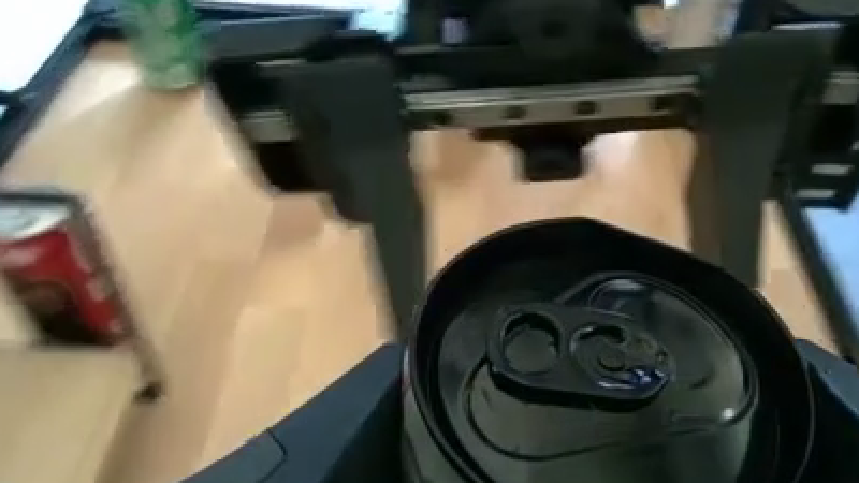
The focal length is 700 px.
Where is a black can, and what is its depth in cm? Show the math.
Position in the image: (608, 387)
Opposite edges: (404, 422), (810, 434)
Size in the image = sqrt((810 - 404)**2 + (434 - 422)**2) = 406 px
Real size ~ 4.7 cm
Depth = focal length * real size / size in the image = 700 * 4.7 / 406 = 8.1 cm
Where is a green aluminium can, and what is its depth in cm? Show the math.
Position in the image: (155, 5)
Opposite edges: (128, 32), (191, 11)
Size in the image = sqrt((191 - 128)**2 + (32 - 11)**2) = 66 px
Real size ~ 6.3 cm
Depth = focal length * real size / size in the image = 700 * 6.3 / 66 = 66.8 cm
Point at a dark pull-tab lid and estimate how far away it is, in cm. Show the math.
Position in the image: (574, 355)
Opposite edges: (487, 346), (670, 369)
Size in the image = sqrt((670 - 487)**2 + (369 - 346)**2) = 184 px
Real size ~ 2.4 cm
Depth = focal length * real size / size in the image = 700 * 2.4 / 184 = 9.1 cm
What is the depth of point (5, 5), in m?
2.40
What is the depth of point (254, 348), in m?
0.51
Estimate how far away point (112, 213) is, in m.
0.59
